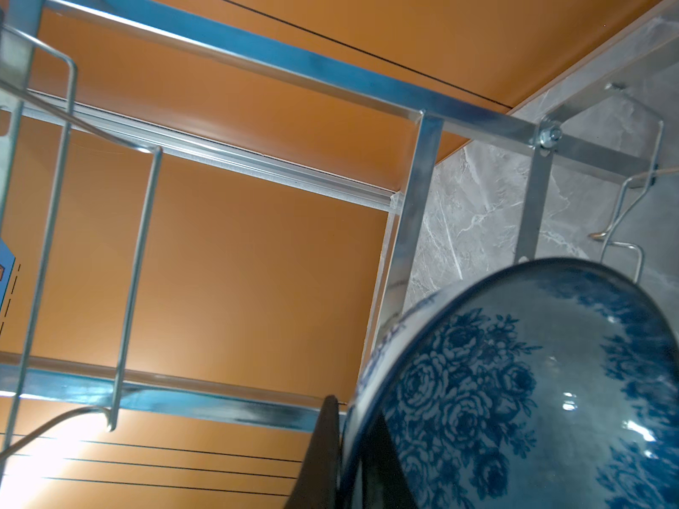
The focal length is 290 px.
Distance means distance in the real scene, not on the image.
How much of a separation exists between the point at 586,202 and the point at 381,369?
0.217 meters

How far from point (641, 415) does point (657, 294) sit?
0.082 metres

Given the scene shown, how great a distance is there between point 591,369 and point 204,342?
712 mm

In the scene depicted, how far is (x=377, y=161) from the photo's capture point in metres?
0.557

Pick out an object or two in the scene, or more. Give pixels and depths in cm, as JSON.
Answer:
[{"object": "blue-floral white bowl", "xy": [549, 374], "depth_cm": 10.8}]

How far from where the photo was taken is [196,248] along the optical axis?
67.6 centimetres

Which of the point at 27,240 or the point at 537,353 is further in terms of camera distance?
the point at 27,240

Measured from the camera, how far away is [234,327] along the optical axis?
2.239ft

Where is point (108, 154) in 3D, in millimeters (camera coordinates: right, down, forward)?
(-511, -208, 655)

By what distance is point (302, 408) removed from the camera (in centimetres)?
14.8

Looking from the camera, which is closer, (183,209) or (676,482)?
(676,482)

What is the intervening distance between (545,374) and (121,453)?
2.770 ft

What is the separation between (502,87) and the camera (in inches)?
11.96

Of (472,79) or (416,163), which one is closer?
(416,163)

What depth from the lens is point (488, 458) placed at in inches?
4.26

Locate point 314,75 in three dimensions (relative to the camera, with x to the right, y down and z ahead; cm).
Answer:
(-1.3, -8.9, 15.1)

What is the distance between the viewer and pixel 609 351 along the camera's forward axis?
0.100 meters

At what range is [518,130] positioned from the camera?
156 millimetres
